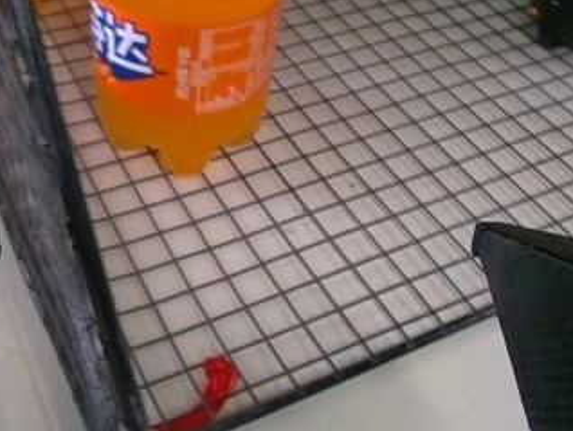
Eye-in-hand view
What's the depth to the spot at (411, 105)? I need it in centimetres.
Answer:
Somewhere near 29.3 cm.
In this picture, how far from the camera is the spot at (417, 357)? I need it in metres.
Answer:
Its depth is about 0.220 m.
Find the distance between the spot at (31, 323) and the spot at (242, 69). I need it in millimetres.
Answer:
Around 100 mm, point to point.
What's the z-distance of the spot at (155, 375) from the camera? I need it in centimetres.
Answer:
About 20.4 cm.
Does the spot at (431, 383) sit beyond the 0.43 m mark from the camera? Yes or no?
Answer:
No
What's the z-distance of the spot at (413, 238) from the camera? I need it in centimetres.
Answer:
Looks like 24.9 cm.
